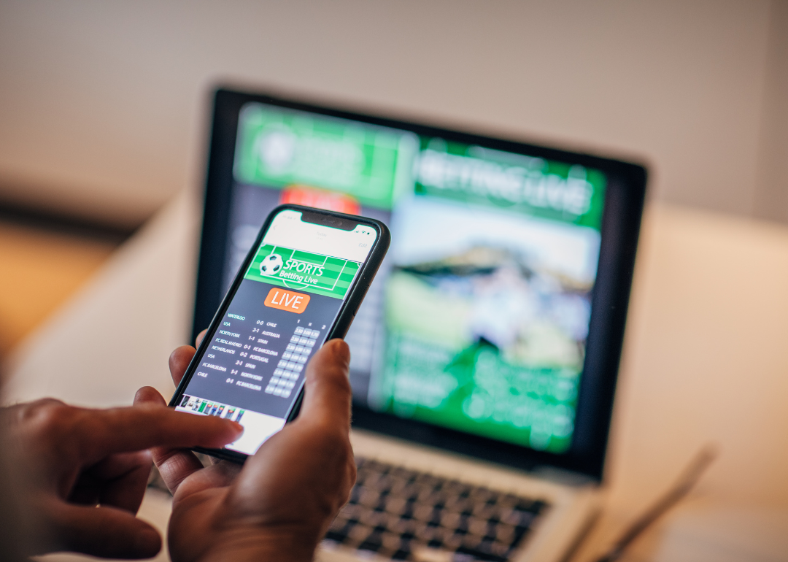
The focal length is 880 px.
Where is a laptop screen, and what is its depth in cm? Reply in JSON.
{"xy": [441, 266], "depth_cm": 64.3}
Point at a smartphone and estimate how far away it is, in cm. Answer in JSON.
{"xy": [281, 318], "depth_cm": 45.8}
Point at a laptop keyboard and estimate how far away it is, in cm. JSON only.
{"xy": [431, 517], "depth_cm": 57.9}
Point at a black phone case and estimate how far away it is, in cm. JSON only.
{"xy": [333, 332], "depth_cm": 44.9}
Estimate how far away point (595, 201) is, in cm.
61.5
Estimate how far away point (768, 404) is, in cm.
67.2
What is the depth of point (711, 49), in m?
0.797
